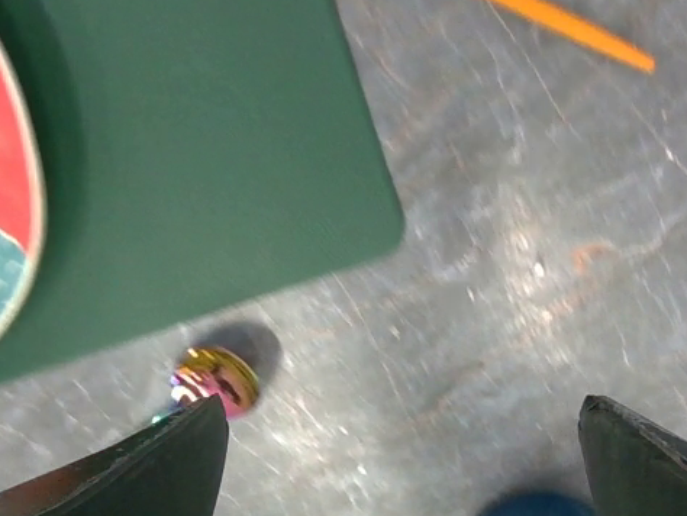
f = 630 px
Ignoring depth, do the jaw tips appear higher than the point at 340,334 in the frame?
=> No
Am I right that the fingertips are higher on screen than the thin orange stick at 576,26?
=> No
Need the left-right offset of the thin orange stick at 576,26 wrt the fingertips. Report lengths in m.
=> Right: 0.068 meters
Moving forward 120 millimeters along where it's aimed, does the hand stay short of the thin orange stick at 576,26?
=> Yes
